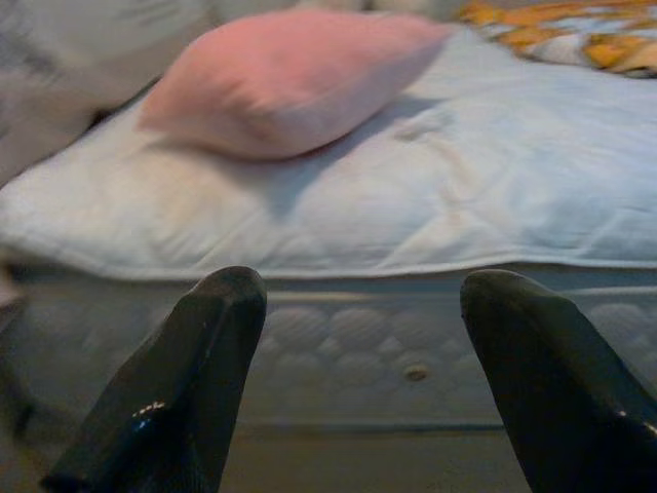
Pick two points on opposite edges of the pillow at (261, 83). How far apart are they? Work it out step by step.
Real size ≈ 33.2 cm
Edge pixels: (158, 83), (410, 83)
Apparent size = 410 − 158 = 252 px
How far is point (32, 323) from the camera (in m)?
0.480
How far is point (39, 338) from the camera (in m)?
0.492
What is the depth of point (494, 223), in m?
0.433
